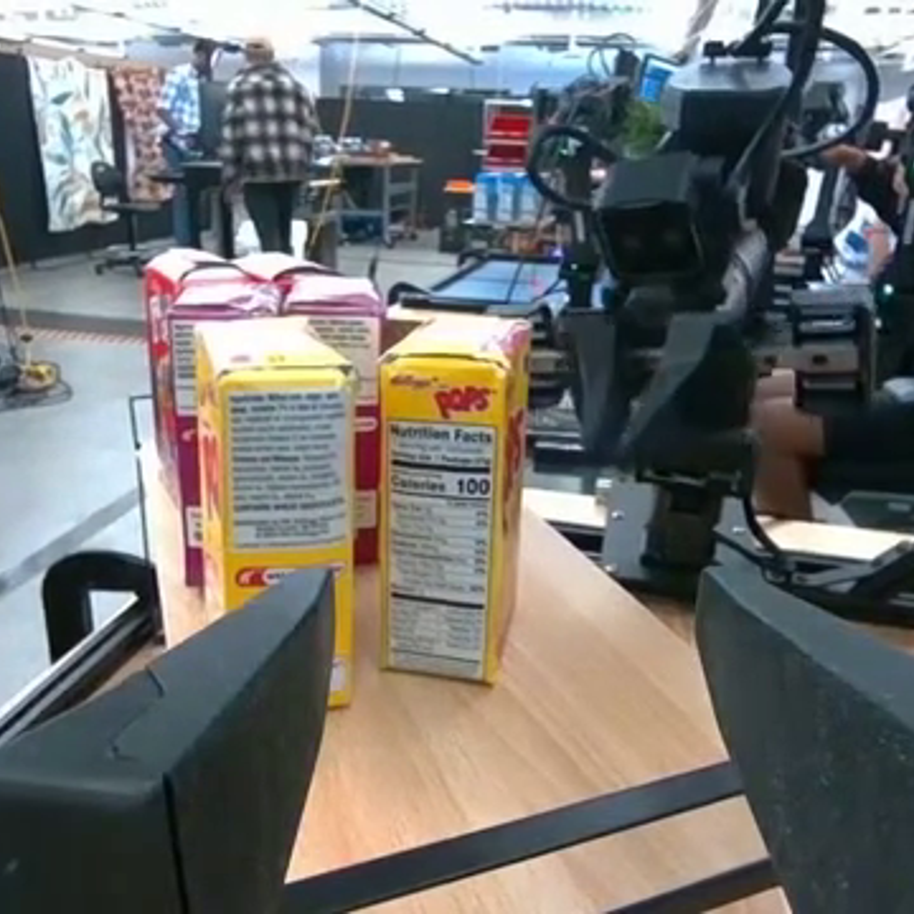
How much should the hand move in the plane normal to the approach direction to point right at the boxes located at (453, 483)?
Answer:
left: 11 mm, down: 45 mm
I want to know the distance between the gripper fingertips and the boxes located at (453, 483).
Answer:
165 mm
